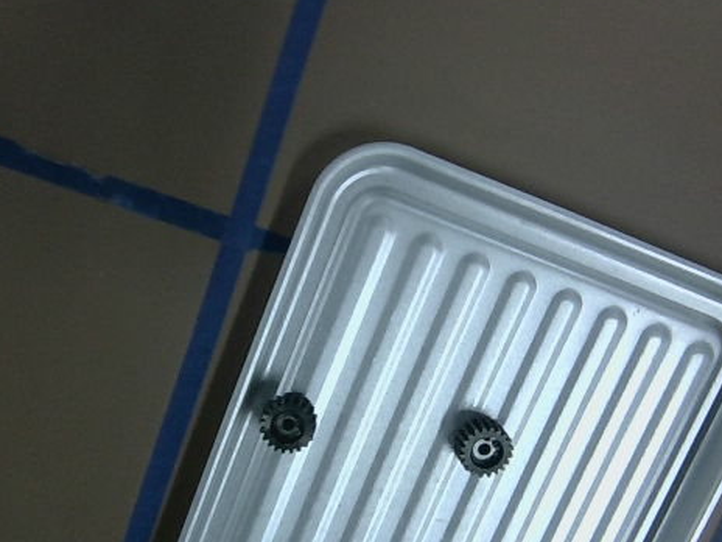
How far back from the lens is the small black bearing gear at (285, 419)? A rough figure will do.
10in

